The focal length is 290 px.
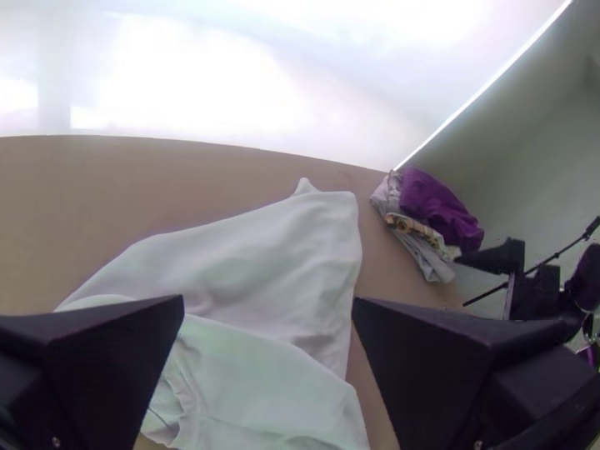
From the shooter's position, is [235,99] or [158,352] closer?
[158,352]

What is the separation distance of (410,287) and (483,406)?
2.079ft

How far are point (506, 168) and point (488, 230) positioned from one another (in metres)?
0.439

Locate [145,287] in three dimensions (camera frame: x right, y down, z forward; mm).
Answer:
(-182, 74, 300)

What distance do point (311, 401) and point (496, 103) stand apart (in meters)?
1.345

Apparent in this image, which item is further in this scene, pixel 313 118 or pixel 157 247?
pixel 313 118

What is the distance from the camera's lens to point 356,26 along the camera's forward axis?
58.1 centimetres

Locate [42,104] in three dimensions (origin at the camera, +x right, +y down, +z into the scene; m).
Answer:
(-0.581, -0.289, 0.415)

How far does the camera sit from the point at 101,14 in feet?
1.106

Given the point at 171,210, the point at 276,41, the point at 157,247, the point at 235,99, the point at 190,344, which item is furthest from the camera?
the point at 235,99

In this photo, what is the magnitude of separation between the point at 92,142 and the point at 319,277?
434 mm

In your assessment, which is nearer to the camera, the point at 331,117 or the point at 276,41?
the point at 276,41

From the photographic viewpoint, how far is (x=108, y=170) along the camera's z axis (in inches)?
14.23

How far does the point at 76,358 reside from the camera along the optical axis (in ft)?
0.136

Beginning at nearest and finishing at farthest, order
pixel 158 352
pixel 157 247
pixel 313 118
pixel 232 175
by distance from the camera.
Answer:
pixel 158 352 → pixel 157 247 → pixel 232 175 → pixel 313 118

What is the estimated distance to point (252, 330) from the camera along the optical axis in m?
0.356

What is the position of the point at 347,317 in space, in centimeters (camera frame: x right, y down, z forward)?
(8.0, 15.1, 45.5)

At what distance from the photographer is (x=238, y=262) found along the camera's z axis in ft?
1.261

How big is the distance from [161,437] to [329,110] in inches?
34.42

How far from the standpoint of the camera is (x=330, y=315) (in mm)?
428

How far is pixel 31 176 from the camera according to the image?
0.904 ft

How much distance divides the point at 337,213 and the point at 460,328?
0.517 metres

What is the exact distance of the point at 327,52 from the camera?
636 mm
